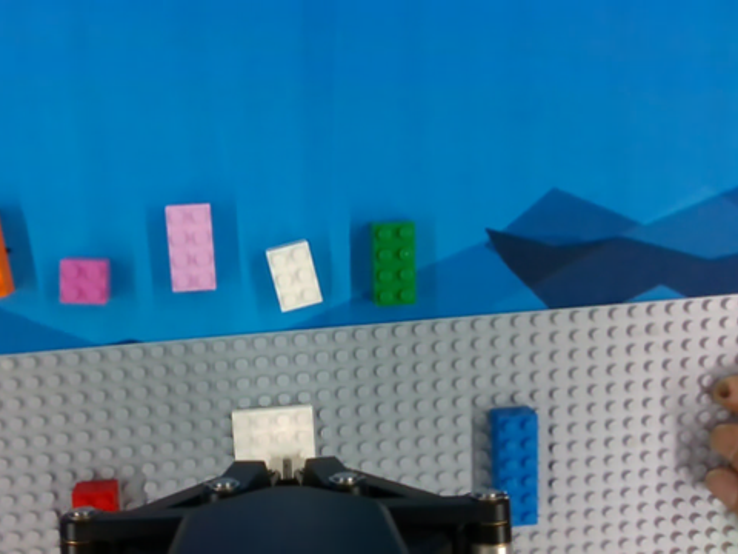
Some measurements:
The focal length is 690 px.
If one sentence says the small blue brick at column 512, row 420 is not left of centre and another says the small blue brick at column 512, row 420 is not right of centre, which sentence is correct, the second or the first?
The first.

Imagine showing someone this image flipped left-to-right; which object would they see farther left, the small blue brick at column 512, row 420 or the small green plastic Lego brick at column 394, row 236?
The small blue brick.

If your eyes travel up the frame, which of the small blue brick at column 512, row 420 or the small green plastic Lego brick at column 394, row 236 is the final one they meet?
The small green plastic Lego brick.

